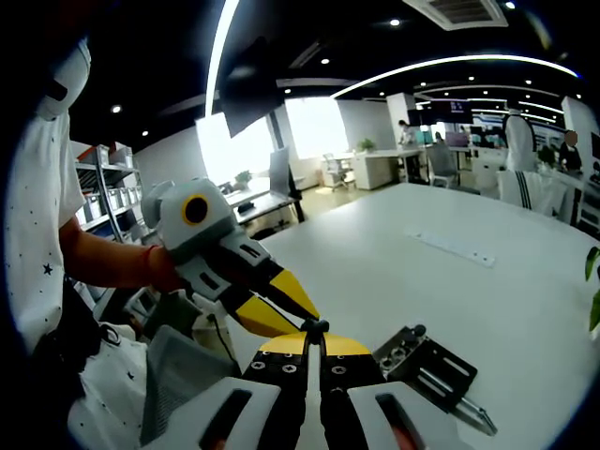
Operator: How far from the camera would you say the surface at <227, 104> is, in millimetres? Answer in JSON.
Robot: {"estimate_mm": 970}
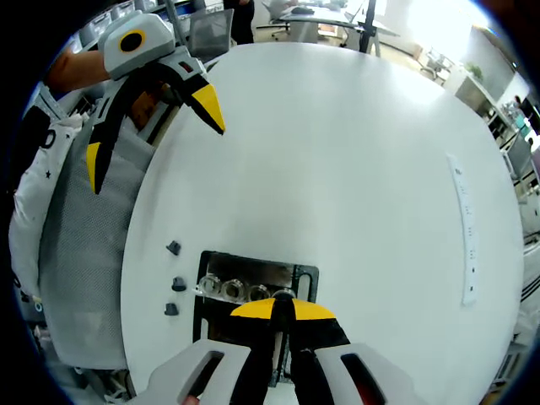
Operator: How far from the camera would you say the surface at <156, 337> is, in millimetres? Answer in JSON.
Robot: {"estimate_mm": 164}
